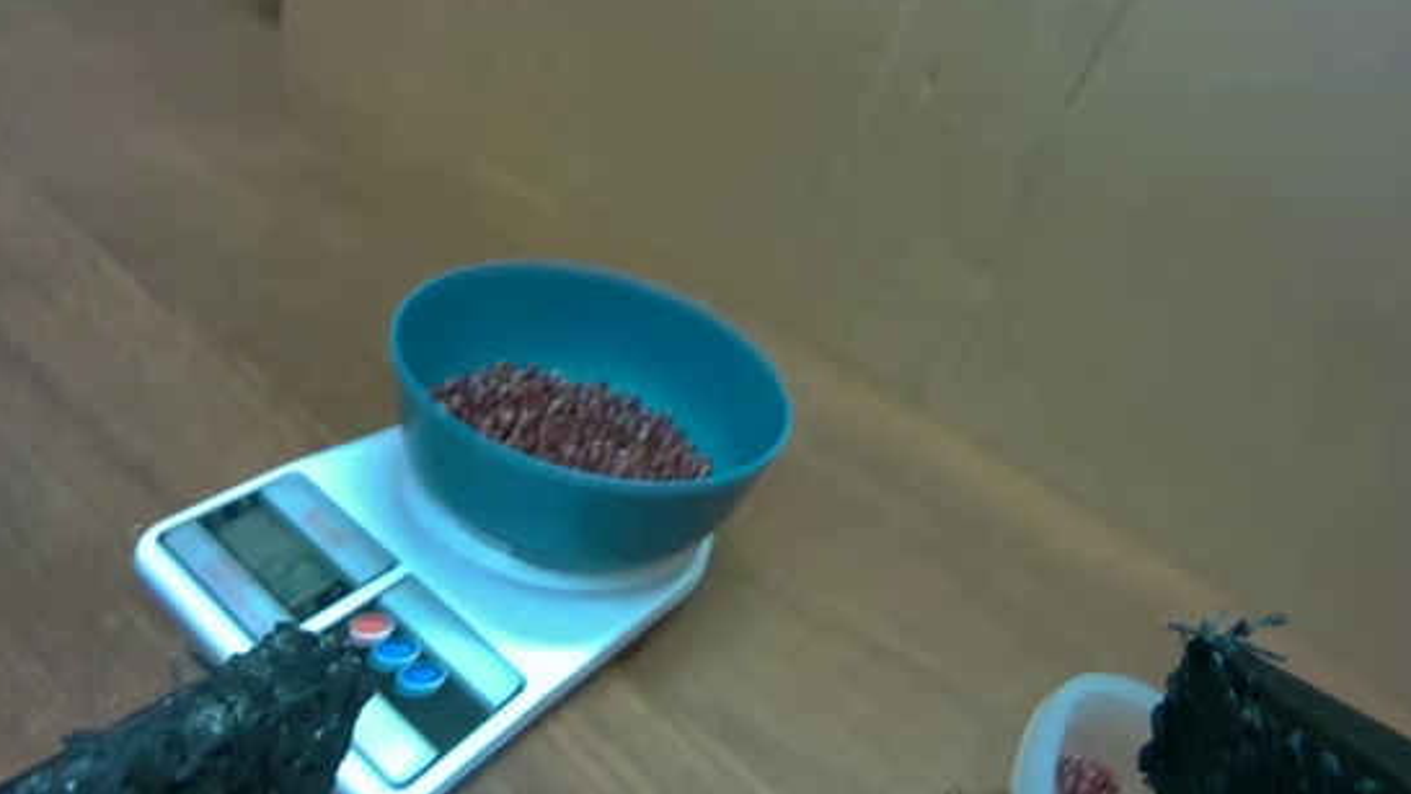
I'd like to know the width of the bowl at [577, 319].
15.7 cm.

